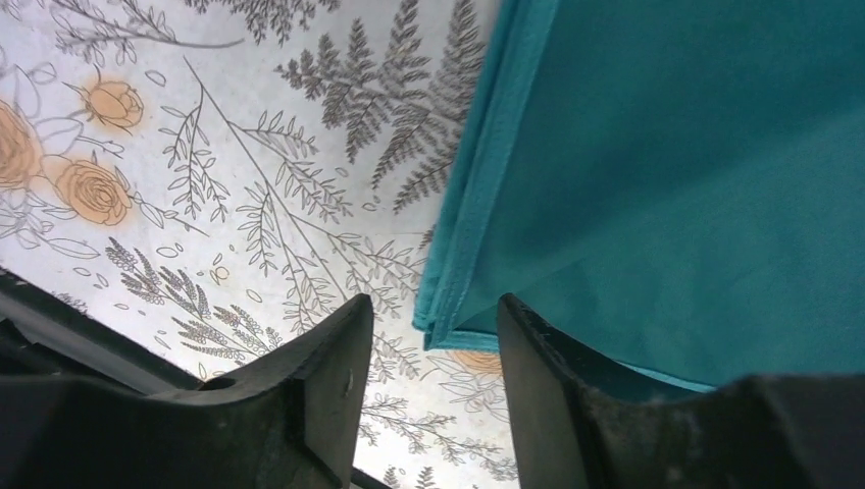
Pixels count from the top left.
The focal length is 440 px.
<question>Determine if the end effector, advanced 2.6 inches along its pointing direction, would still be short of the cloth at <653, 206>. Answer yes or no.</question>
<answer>no</answer>
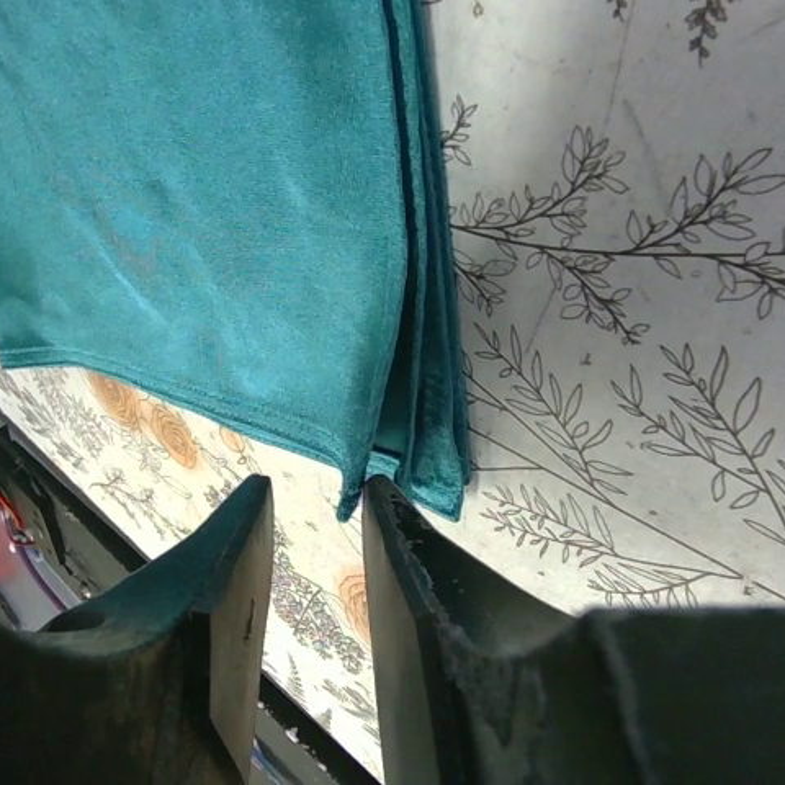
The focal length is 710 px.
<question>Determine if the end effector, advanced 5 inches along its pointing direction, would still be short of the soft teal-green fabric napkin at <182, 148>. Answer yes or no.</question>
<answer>no</answer>
